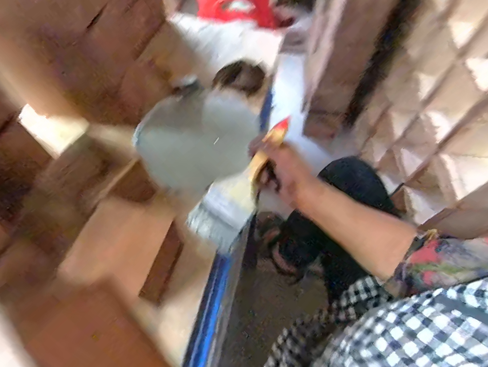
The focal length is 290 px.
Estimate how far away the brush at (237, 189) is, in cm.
39.1
